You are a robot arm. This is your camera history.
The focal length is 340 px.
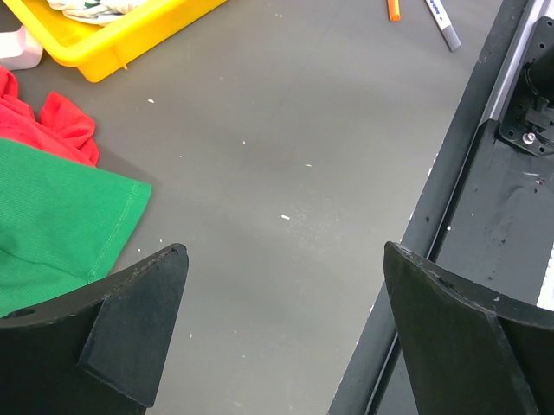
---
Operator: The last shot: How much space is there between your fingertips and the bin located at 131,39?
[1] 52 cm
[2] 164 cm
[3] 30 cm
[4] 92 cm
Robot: 3
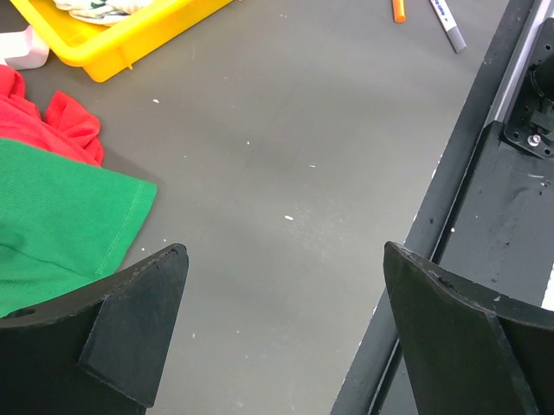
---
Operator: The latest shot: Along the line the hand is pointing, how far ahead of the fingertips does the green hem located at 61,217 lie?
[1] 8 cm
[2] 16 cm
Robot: 1
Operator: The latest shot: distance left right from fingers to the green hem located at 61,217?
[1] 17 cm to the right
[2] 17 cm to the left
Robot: 2
